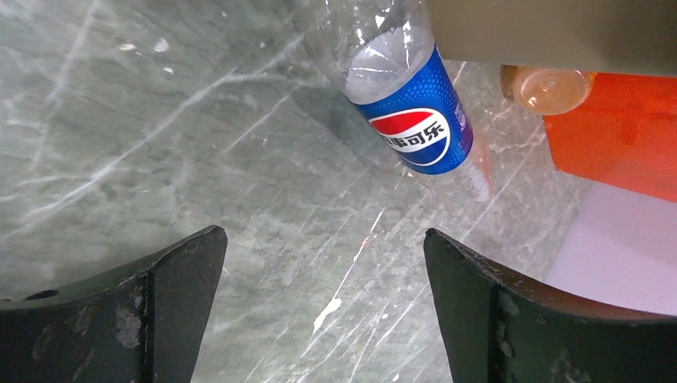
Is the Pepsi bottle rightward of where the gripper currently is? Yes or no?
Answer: Yes.
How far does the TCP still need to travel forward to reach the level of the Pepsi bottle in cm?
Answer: 7.7 centimeters.
